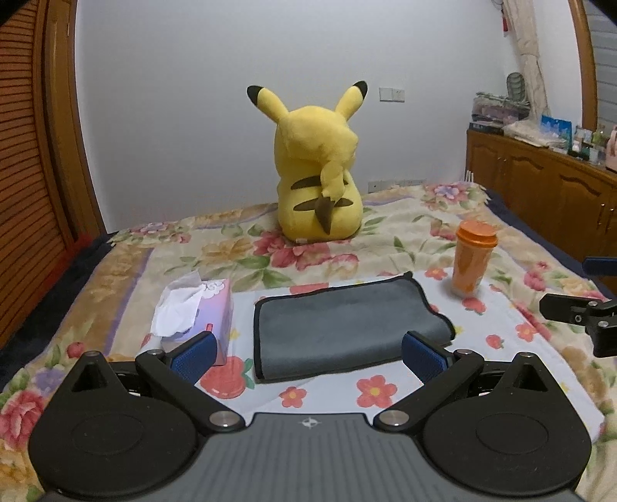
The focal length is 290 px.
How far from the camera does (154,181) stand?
153.9 cm

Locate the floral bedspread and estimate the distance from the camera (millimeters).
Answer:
(347, 247), 735 millimeters

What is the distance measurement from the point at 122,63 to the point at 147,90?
0.291 meters

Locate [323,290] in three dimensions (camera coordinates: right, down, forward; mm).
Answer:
(21, 43, 533)

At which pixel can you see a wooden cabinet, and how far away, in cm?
(540,181), 111.6 cm

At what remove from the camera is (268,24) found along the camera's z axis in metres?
1.180

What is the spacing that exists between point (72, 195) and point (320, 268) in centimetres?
160.6

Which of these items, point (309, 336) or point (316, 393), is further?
point (309, 336)

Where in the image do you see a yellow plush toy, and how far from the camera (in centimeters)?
[318, 173], 69.8 centimeters

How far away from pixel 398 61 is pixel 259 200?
1.264 meters

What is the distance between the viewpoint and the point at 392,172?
5.788 feet

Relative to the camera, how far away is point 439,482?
0.123 feet

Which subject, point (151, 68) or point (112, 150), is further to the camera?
point (112, 150)

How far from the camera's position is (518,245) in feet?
2.277

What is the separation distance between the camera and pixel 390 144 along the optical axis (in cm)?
166.4

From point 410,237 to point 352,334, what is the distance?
1.451 feet

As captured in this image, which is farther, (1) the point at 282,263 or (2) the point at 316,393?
(1) the point at 282,263

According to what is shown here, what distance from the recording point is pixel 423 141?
167.1 cm

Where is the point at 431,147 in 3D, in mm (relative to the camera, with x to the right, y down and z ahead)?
(802, -809, 1696)

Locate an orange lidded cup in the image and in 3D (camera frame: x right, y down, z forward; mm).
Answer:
(472, 256), at (284, -19, 452)

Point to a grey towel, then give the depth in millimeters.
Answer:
(339, 328), 437 millimeters

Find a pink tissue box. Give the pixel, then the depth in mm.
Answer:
(201, 313), 408 mm

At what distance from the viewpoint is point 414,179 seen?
5.923 feet
